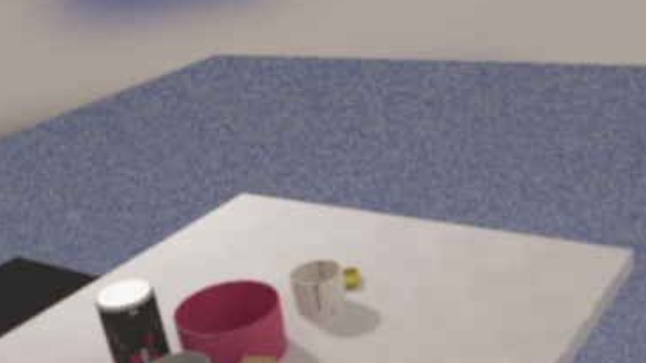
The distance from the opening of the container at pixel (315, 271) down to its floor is 2 inches.
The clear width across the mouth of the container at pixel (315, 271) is 3 inches.
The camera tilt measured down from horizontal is 21 deg.
